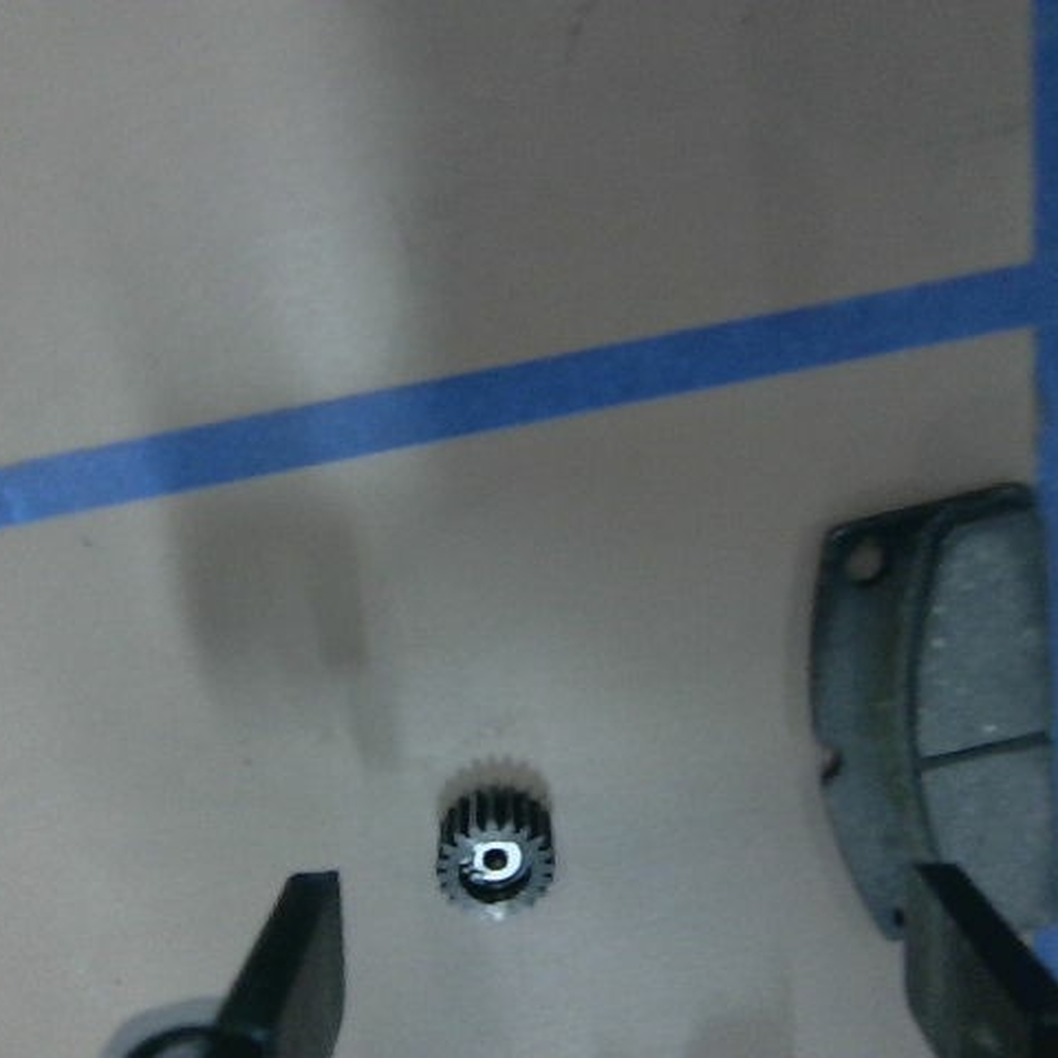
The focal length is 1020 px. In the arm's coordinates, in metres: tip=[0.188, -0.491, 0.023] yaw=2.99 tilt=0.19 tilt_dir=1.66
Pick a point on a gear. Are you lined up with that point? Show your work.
Gear: at (497, 832)
Going straight down, the gripper lands at: (598, 789)
Offset right in the picture ≈ -0.020 m
Offset up in the picture ≈ -0.003 m
Picture right, in the arm's axes = (cos(yaw), sin(yaw)) = (cos(2.99), sin(2.99)) = (-0.989, 0.151)
Picture up, in the arm's axes = (-sin(yaw), cos(yaw)) = (-0.151, -0.989)
Move = offset right · picture right + offset up · picture up = -0.020 · (-0.989, 0.151) + (-0.003) · (-0.151, -0.989) = (0.020, 0.000) m
Goal = tip + move = (0.188, -0.491) + (0.020, 0.000) = (0.208, -0.491) m
Length of the move = √(0.020² + 0.000²) = 0.02000 m
Lined up (within 0.02 m)? 0.02000 ≥ 0.02, so no
